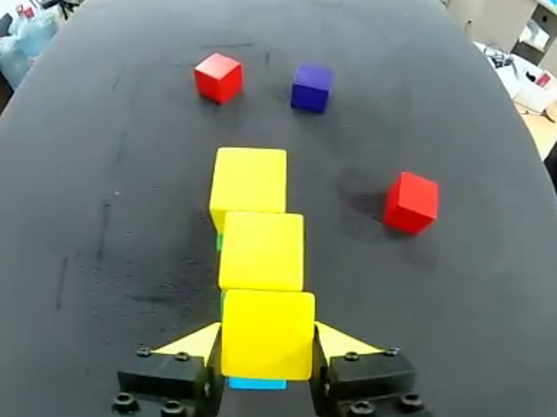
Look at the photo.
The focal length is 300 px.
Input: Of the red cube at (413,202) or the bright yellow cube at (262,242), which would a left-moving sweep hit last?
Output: The bright yellow cube
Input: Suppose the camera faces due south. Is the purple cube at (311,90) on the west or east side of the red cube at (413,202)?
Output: East
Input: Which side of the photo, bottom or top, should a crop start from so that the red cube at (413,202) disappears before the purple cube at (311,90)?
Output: Bottom
